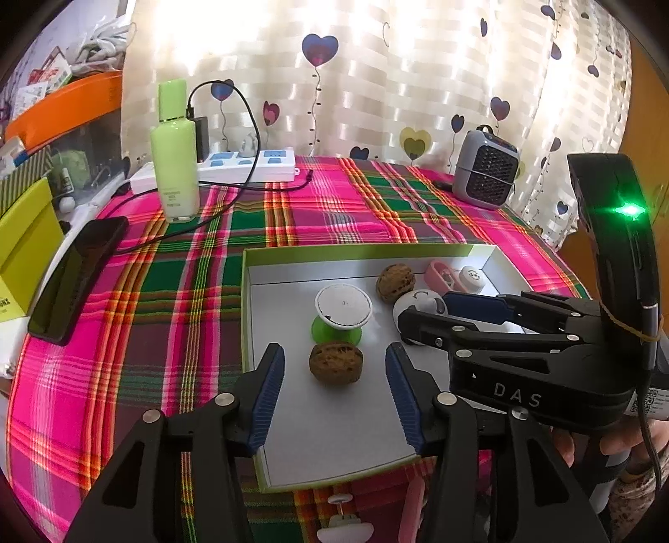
<question>What's the z-distance of the surface at x=444, y=397 from the camera? Answer in a sentence.</question>
<answer>In this image, the depth of the surface at x=444, y=397 is roughly 2.9 in.</answer>
<question>In this photo, does the surface at x=391, y=290 lie less than 3 in from the point the shot was taken from?</question>
<answer>No</answer>
<question>How far apart, point to point, are the surface at x=357, y=361 and the surface at x=144, y=139? Answer in a sentence.</question>
<answer>The distance from the surface at x=357, y=361 to the surface at x=144, y=139 is 20.5 in.</answer>
<question>Depth check: is the surface at x=309, y=257 in front of the surface at x=144, y=139 from the camera's point of view?</question>
<answer>Yes</answer>
